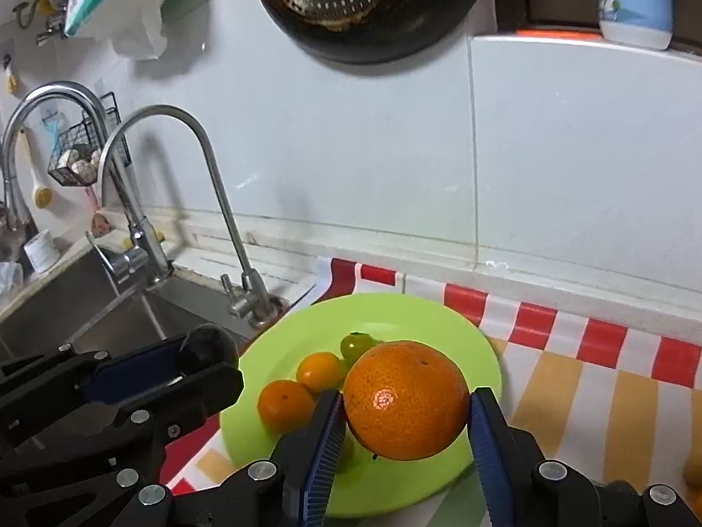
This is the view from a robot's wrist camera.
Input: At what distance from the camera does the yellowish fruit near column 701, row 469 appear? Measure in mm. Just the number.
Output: 176
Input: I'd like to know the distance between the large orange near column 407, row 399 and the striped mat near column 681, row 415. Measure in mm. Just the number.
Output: 258
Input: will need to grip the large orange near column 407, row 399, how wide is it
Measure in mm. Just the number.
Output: 38
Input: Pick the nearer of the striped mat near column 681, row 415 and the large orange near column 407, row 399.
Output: large orange
